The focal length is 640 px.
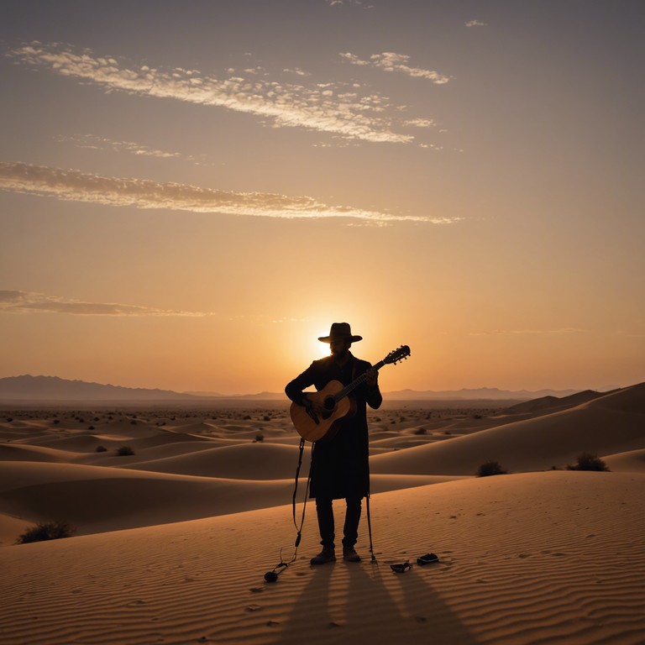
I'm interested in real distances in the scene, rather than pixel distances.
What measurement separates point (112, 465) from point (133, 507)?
10197 mm

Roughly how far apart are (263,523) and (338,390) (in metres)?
4.92

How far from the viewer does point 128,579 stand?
7.04 m

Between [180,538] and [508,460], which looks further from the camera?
[508,460]

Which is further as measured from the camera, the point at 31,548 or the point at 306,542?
the point at 31,548

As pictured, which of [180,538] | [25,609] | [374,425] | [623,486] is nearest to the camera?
[25,609]

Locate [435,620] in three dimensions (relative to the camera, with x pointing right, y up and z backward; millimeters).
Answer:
(885, -2332, -5043)

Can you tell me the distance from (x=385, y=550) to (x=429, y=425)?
45.9m

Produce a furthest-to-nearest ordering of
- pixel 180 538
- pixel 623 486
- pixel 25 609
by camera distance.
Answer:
1. pixel 623 486
2. pixel 180 538
3. pixel 25 609

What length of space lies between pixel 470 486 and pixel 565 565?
24.2 feet

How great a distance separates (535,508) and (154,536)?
20.0 ft

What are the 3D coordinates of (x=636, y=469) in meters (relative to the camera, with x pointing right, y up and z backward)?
(8.97, -4.22, -18.42)

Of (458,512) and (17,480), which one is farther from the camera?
(17,480)

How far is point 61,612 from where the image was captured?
5875 millimetres

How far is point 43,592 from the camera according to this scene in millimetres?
6766

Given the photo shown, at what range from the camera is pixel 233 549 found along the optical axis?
844 centimetres

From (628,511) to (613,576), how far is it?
3651mm

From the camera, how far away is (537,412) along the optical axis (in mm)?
48969

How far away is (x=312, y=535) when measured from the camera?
8.95 metres

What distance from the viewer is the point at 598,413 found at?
30609mm

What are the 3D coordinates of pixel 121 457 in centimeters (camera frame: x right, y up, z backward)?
(-925, -620, -2962)

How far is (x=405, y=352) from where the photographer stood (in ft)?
22.5

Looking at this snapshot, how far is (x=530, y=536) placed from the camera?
315 inches
